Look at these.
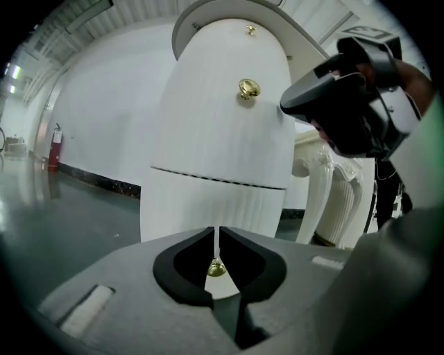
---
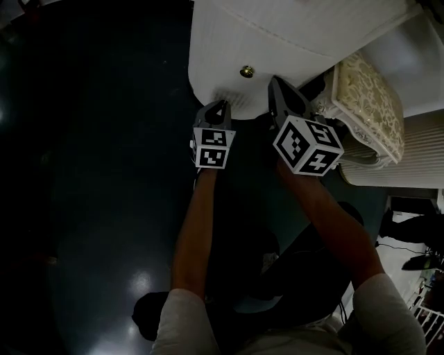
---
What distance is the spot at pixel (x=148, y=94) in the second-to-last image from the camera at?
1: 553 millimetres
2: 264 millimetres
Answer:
1
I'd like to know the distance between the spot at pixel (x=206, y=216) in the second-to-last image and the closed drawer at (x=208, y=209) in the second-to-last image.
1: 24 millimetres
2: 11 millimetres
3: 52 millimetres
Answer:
2
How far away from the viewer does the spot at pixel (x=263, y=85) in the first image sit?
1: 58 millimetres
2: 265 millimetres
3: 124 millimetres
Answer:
3
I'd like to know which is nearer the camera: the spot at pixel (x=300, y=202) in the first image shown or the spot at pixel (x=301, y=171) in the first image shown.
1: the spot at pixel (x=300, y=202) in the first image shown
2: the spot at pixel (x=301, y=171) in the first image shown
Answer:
2
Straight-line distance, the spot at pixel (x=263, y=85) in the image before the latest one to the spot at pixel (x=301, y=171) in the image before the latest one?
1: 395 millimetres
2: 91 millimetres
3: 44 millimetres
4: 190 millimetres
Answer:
1
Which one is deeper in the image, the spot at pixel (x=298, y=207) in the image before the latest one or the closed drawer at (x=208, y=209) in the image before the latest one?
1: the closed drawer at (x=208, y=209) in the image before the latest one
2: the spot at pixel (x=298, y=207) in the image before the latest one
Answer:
2
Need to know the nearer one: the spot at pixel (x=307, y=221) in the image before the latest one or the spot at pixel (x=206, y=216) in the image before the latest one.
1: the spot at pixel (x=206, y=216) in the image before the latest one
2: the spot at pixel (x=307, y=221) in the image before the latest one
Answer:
1
